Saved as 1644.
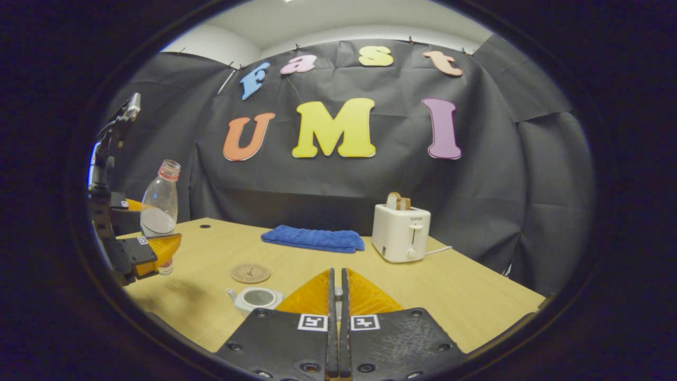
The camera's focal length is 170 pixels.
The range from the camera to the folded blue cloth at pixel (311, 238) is 637 mm.
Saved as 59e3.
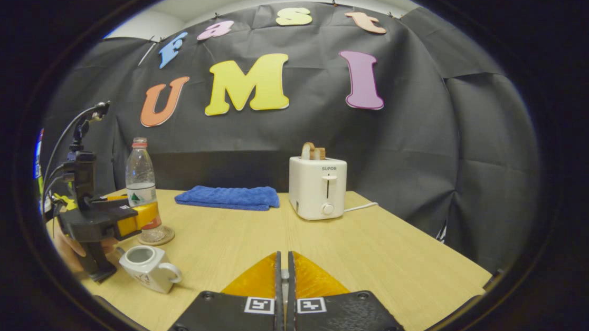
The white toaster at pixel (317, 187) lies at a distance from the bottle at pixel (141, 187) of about 387 mm.
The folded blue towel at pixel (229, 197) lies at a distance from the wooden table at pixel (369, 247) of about 482 mm.
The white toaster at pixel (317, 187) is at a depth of 419 mm.
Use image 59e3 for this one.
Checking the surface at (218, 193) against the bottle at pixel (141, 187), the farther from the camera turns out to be the surface at (218, 193).
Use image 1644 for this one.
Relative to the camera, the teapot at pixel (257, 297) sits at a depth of 186 mm.
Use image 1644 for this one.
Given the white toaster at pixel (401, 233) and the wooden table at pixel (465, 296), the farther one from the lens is the white toaster.
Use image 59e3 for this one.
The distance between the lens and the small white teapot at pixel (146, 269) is 103 mm.
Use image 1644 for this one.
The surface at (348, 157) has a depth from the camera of 692 mm.
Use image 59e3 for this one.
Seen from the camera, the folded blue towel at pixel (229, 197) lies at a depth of 573 mm.
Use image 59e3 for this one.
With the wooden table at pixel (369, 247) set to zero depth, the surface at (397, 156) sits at 336 mm.
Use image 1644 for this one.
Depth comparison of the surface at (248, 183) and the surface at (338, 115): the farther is the surface at (248, 183).
